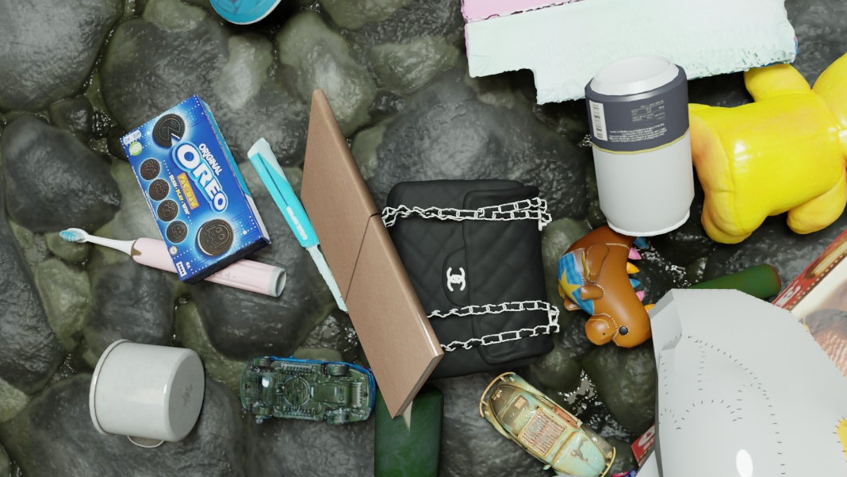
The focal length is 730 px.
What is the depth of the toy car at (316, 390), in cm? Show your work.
Edges: (240, 388), (376, 392)
Real span: about 11.6 cm
Span in the image = sqrt((376 - 240)^2 + (392 - 388)^2) = 136 px
Depth = focal length * real span / span in the image = 730 * 11.6 / 136 = 62.3 cm
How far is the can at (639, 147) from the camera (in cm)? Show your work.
Edges: (633, 57), (647, 236)
Real span: about 12.6 cm
Span in the image = sqrt((647 - 633)^2 + (236 - 57)^2) = 180 px
Depth = focal length * real span / span in the image = 730 * 12.6 / 180 = 51.1 cm
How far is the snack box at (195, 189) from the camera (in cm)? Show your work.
Edges: (159, 114), (230, 264)
Real span: about 14.5 cm
Span in the image = sqrt((230 - 159)^2 + (264 - 114)^2) = 166 px
Depth = focal length * real span / span in the image = 730 * 14.5 / 166 = 63.8 cm
